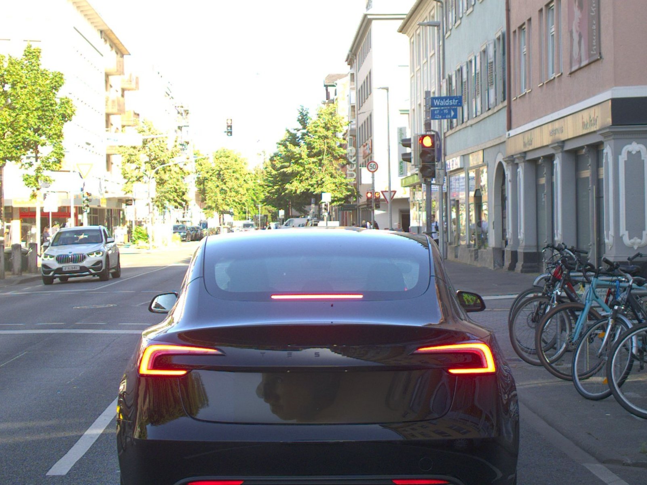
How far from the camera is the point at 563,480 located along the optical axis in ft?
26.5

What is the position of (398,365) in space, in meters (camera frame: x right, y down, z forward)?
(0.30, 0.50, 5.66)

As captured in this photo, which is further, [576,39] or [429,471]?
[576,39]

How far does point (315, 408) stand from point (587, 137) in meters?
26.1

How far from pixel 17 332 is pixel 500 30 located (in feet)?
90.9

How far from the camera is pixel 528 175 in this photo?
128 feet

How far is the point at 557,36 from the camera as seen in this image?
114 ft

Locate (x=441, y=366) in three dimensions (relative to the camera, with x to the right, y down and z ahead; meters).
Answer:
(0.49, 0.51, 5.78)

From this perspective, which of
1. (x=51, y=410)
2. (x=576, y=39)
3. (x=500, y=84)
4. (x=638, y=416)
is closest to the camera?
(x=638, y=416)

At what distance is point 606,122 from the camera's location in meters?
28.7

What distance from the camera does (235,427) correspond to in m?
5.79

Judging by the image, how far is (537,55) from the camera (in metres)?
38.0

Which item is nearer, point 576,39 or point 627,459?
point 627,459

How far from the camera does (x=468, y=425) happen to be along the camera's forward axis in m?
5.77

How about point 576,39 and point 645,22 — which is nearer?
point 645,22

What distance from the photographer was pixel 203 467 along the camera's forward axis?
5.71 meters

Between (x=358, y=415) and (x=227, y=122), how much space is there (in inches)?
2331

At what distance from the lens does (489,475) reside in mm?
5712

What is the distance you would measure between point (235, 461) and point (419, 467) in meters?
0.76

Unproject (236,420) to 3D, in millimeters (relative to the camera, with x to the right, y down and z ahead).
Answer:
(-359, 730, 5700)

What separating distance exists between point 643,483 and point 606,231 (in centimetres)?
2259

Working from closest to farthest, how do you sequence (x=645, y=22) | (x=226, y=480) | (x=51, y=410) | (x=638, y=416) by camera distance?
(x=226, y=480) → (x=638, y=416) → (x=51, y=410) → (x=645, y=22)

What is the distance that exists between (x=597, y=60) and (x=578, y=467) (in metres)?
22.3
